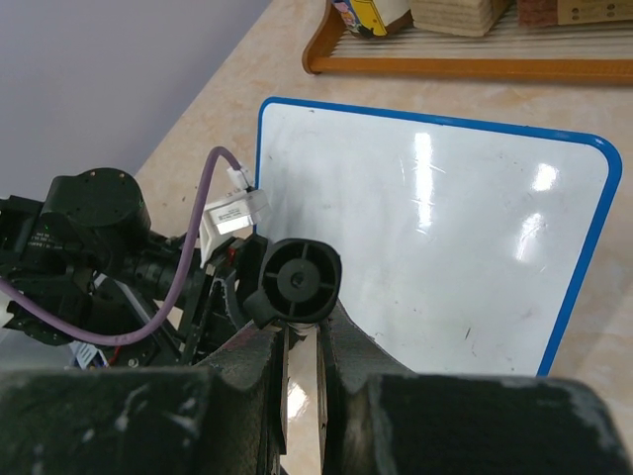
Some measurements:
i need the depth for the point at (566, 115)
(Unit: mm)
Depth: 379 millimeters.
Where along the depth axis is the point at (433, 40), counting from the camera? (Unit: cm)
It's about 49.2 centimeters away.
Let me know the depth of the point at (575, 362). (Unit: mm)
293 millimeters from the camera.
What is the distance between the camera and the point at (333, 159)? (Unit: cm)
Its depth is about 33.1 centimeters.
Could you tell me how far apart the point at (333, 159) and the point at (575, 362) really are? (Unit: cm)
Roughly 24.8 centimeters.
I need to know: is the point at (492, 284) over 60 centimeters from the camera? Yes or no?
No.
